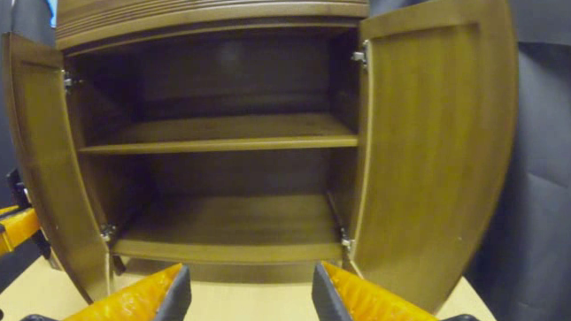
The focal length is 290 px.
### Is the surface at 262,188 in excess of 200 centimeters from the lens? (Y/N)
N

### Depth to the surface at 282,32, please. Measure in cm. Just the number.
48.4

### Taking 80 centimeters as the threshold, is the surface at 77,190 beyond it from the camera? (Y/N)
N

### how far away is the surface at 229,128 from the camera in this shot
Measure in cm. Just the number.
57.6

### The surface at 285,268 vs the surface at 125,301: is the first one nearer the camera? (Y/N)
N

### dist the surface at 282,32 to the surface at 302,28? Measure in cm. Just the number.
6.9

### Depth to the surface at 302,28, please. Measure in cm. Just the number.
42.8

